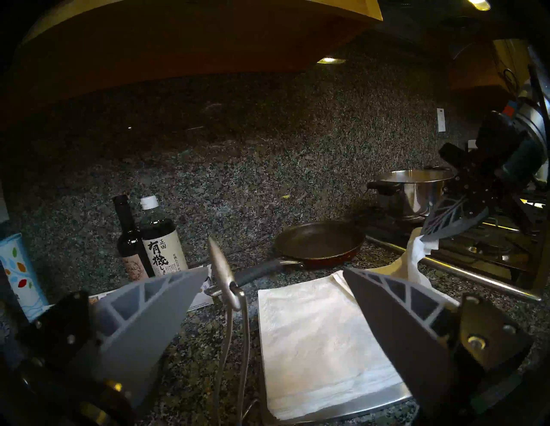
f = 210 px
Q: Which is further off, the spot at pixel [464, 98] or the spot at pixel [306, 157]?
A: the spot at pixel [464, 98]
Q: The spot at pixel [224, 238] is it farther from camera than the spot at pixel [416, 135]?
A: no
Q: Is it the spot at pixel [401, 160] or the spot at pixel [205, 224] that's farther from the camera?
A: the spot at pixel [401, 160]
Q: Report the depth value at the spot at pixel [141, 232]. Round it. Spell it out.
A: thirty-eight centimetres
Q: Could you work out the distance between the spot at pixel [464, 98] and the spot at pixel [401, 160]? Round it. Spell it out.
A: seventy-seven centimetres
